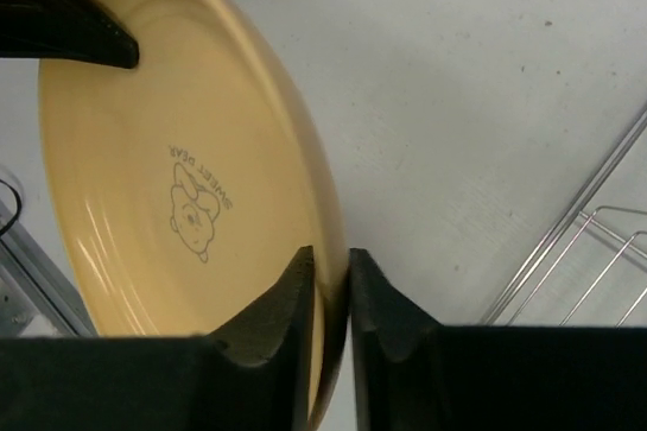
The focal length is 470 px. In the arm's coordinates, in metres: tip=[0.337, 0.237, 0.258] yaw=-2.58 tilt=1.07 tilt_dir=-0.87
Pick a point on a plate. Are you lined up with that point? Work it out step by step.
Plate: pixel (176, 172)
Where the gripper would land if lowered straight down: (408, 276)
Gap right in the picture ≈ -0.076 m
Gap up in the picture ≈ 0.041 m
Picture right, in the arm's axes = (cos(yaw), sin(yaw)) = (cos(-2.58), sin(-2.58)) = (-0.846, -0.533)
Picture up, in the arm's axes = (-sin(yaw), cos(yaw)) = (0.533, -0.846)
Move = gap right × picture right + gap up × picture up = -0.076 × (-0.846, -0.533) + 0.041 × (0.533, -0.846) = (0.086, 0.006) m
Target = tip + move = (0.337, 0.237) + (0.086, 0.006) = (0.423, 0.243) m
Length of the move = √(0.086² + 0.006²) = 0.086 m
Lined up (within 0.02 m)? 0.086 ≥ 0.02, so no
